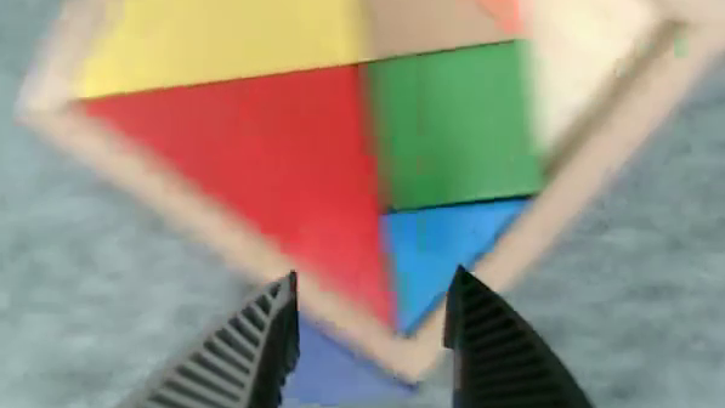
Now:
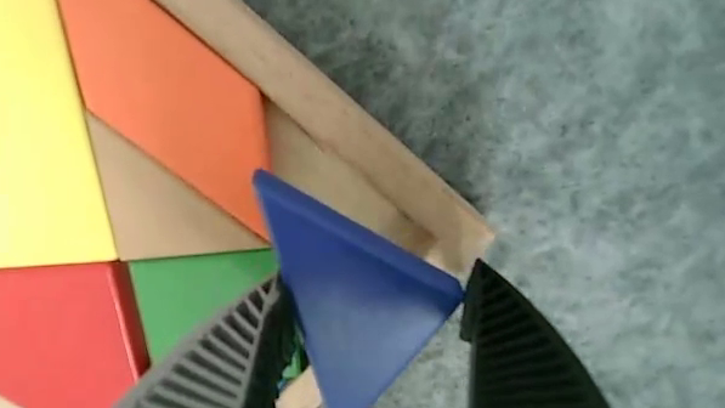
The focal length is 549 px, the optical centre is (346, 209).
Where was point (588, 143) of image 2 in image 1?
out of view
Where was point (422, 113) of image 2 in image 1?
out of view
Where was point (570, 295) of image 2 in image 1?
out of view
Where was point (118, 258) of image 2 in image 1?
[357, 59]
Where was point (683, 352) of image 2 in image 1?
out of view
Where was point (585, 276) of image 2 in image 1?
out of view
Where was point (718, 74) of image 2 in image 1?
out of view
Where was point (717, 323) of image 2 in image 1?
out of view
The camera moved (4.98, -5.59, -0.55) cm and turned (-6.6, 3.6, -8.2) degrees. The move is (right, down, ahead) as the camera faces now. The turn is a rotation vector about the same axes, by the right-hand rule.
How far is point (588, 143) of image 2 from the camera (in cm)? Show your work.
In image 1: out of view, so can't triangulate
Depth ≈ 11.3 cm
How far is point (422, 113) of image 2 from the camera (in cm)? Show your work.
In image 1: out of view, so can't triangulate
Depth ≈ 11.2 cm
